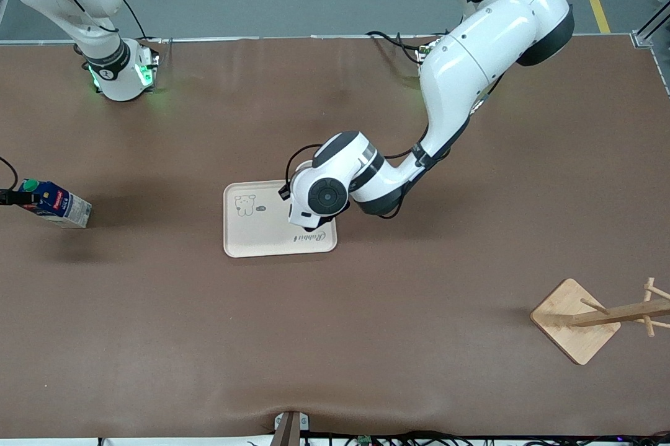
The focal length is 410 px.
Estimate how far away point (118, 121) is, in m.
1.264
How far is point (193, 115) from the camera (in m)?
1.262
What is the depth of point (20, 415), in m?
0.972
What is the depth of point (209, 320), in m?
1.044
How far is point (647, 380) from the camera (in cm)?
97.1
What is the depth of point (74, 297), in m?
1.075
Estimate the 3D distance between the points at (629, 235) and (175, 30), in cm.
236.3
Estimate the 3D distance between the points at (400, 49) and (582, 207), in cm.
72.0
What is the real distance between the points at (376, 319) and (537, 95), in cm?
87.2
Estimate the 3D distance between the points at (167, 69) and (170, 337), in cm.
85.2
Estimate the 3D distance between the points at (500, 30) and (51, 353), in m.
1.170
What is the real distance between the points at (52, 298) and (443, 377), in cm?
101.1
